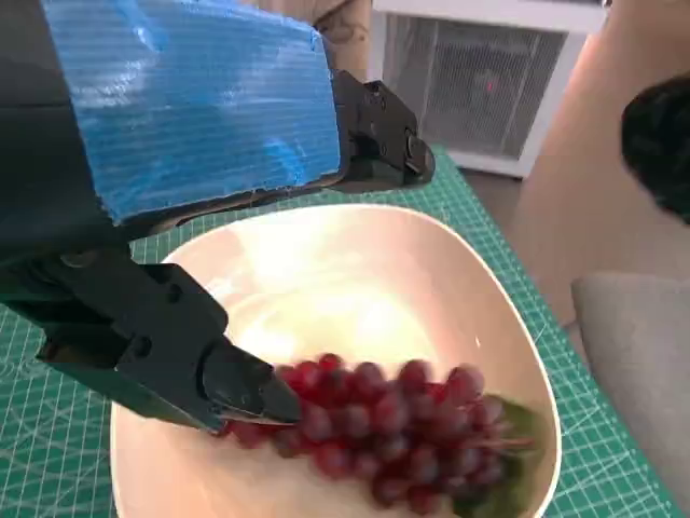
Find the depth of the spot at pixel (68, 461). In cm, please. 24 cm
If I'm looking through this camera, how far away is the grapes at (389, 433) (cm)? 22 cm
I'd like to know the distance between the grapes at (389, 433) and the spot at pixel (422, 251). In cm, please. 15 cm
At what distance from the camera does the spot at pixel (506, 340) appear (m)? 0.26 m
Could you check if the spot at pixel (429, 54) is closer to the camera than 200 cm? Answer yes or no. Yes
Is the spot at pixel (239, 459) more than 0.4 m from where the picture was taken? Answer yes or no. No
